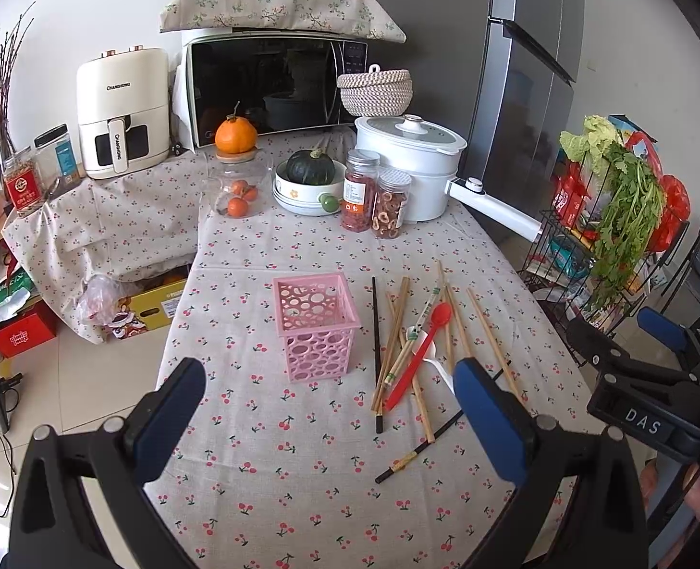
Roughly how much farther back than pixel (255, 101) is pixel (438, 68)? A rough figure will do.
Approx. 92 millimeters

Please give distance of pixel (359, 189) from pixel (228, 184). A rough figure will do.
Approx. 242 millimeters

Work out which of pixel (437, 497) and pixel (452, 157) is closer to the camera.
Pixel (437, 497)

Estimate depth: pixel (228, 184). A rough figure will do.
Approx. 496 millimeters

